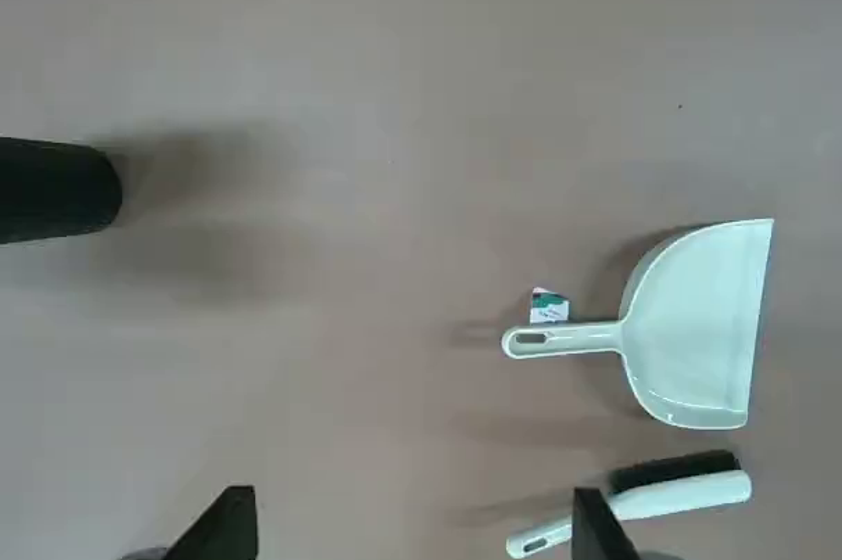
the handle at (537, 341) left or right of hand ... right
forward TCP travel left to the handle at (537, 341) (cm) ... 40.3
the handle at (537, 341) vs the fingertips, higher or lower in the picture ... higher
